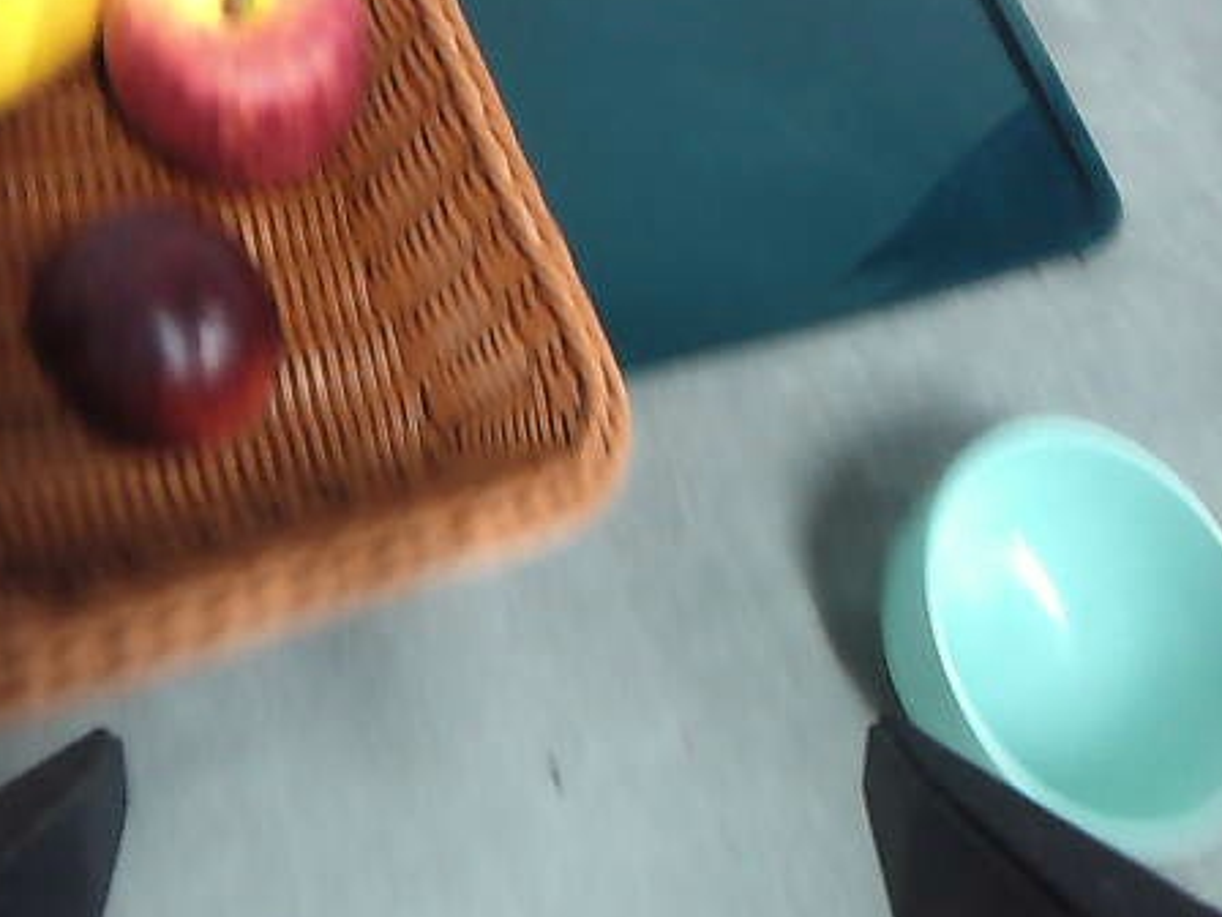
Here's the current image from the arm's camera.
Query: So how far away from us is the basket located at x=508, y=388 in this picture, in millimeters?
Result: around 342 mm
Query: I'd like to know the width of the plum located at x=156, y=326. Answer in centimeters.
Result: around 5.4 cm
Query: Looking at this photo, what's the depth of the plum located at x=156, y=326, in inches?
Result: around 11.3 in
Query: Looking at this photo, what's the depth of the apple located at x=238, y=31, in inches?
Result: around 12.3 in
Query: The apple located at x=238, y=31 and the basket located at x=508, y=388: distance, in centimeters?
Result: around 11.5 cm
